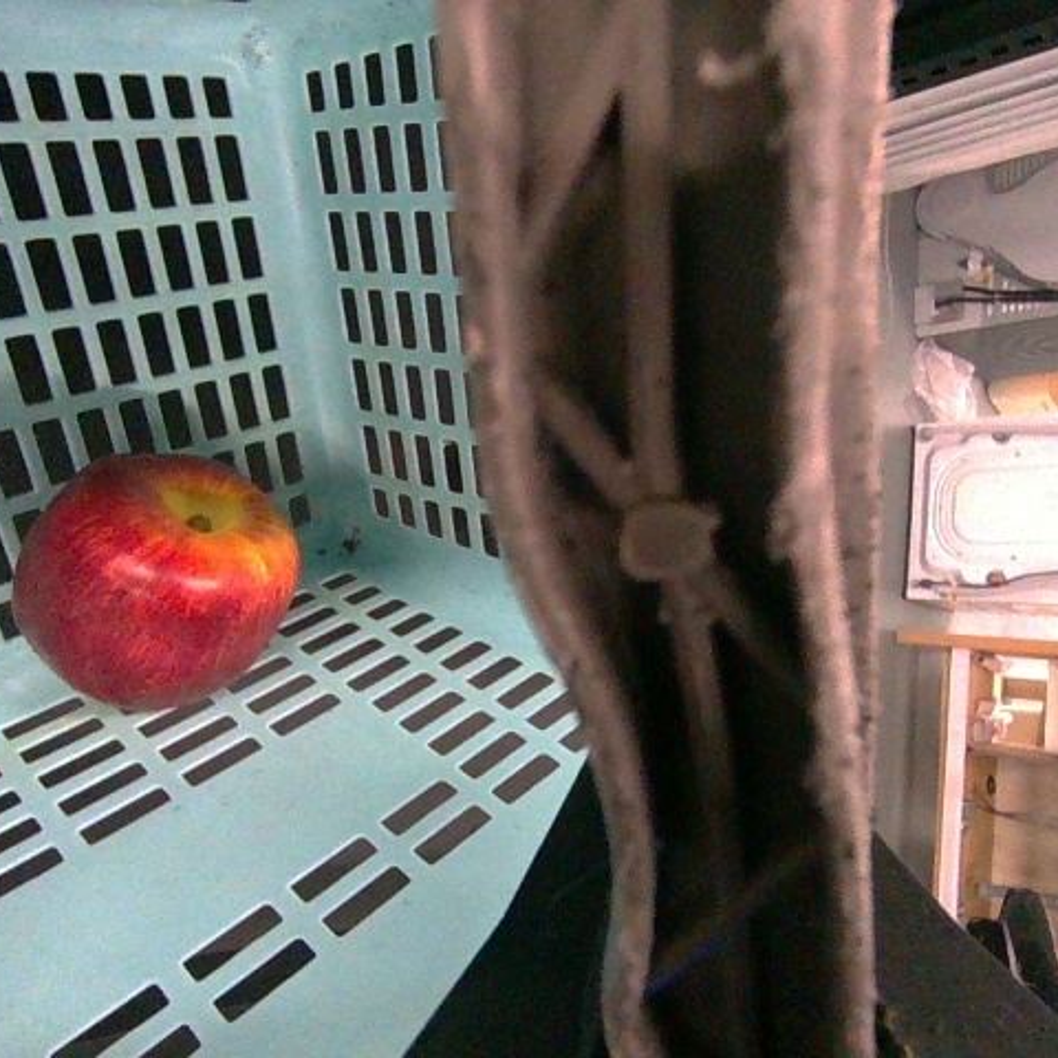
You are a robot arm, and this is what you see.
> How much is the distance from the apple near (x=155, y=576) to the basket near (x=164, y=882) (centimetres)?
Close to 8.2 cm.
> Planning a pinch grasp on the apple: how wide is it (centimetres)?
Roughly 7.2 cm.
